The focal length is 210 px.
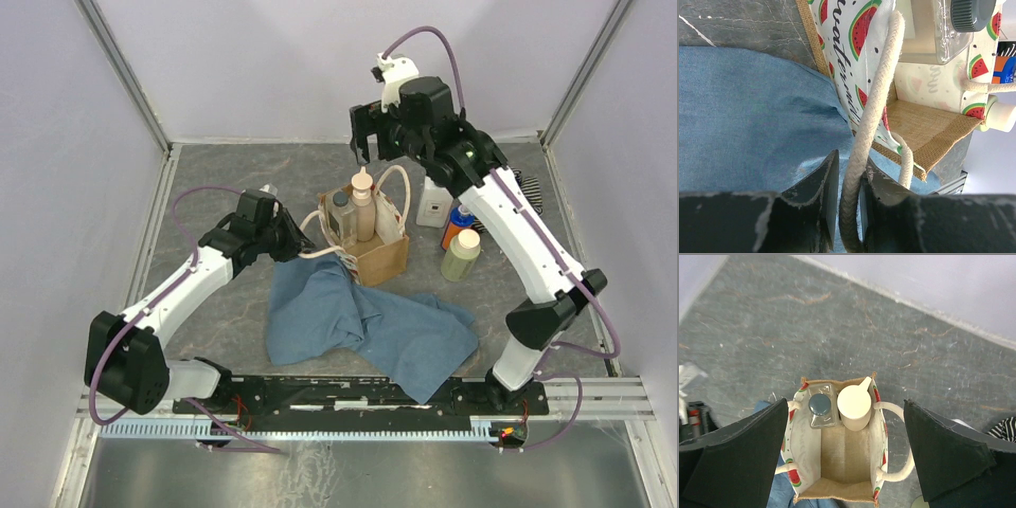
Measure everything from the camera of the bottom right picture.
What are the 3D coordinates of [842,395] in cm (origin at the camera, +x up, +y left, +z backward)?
(-2.0, 0.7, -29.7)

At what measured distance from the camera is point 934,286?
465 mm

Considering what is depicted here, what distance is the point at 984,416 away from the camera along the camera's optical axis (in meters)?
0.48

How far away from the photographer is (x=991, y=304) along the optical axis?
17.19 inches

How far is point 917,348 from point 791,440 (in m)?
0.37

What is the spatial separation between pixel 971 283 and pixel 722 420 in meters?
0.65

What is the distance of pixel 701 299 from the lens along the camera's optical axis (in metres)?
0.59

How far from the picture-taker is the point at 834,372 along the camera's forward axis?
0.52 m

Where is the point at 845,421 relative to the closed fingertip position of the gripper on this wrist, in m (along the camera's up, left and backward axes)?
(-0.054, 0.001, -0.218)

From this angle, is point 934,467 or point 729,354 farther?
point 729,354

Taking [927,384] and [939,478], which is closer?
[939,478]

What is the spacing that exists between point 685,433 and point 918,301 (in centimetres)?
54.3

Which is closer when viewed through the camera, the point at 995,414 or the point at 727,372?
the point at 995,414

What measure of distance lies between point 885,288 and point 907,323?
111 millimetres

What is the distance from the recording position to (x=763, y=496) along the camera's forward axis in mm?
106

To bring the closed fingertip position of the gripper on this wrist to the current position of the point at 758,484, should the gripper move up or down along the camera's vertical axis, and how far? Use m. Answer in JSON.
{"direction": "down", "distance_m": 0.033}

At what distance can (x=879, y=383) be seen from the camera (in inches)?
19.93

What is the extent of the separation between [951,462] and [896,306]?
52.7cm

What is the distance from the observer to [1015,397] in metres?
0.48

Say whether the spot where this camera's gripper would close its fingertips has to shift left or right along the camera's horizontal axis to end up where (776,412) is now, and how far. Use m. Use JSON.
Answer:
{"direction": "left", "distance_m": 0.041}

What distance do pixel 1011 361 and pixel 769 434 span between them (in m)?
0.59

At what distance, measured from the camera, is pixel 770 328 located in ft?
1.82

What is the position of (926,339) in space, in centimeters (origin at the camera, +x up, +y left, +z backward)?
(10.9, -20.3, -52.3)

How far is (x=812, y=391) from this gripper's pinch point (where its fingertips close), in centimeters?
20.3

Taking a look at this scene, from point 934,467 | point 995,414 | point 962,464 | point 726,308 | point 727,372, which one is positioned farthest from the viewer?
point 726,308

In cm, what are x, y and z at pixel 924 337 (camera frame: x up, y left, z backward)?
(11.4, -19.6, -52.5)

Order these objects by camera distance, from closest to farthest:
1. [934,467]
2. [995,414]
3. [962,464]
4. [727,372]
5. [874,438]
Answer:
1. [962,464]
2. [934,467]
3. [874,438]
4. [995,414]
5. [727,372]
